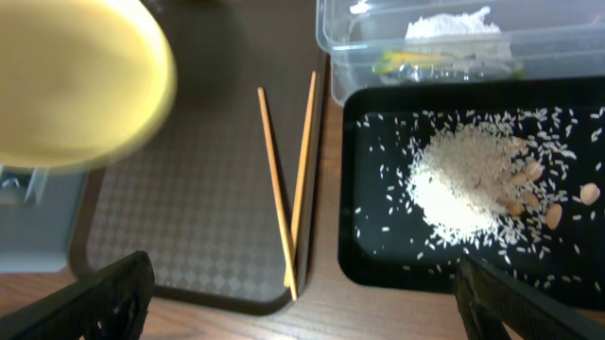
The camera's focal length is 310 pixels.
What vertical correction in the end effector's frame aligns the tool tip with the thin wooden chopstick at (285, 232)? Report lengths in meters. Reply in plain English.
The up/down offset of the thin wooden chopstick at (285, 232) from the tool axis, in the gripper frame, is 0.120 m down.
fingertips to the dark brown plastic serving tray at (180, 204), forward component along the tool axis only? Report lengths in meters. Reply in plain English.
The remaining forward travel before the fingers are even with the dark brown plastic serving tray at (180, 204) is 0.241 m.
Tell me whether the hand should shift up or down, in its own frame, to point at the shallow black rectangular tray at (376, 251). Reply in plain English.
For pointing at the shallow black rectangular tray at (376, 251), the required vertical shift in the gripper's frame is down.
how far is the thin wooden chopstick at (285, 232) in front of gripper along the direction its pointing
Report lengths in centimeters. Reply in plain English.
The forward offset of the thin wooden chopstick at (285, 232) from the gripper's fingertips along the gripper's axis is 18.9 cm.
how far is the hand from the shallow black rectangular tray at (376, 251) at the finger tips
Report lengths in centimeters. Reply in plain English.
Measured at the fingertips, my distance to the shallow black rectangular tray at (376, 251) is 22.1 cm.
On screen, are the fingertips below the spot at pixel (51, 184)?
Yes.
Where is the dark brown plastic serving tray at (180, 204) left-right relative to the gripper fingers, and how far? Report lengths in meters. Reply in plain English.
Taken left-right from the claw, the dark brown plastic serving tray at (180, 204) is located 0.144 m left.
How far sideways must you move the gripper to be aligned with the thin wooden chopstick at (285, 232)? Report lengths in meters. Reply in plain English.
The arm's lateral step to align the jaws with the thin wooden chopstick at (285, 232) is 0.016 m left.
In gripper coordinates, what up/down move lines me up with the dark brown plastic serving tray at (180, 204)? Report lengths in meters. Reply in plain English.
The up/down move of the end effector in its own frame that lines it up with the dark brown plastic serving tray at (180, 204) is 0.119 m down.
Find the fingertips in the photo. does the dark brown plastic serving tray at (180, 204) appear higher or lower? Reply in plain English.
The dark brown plastic serving tray at (180, 204) is higher in the photo.
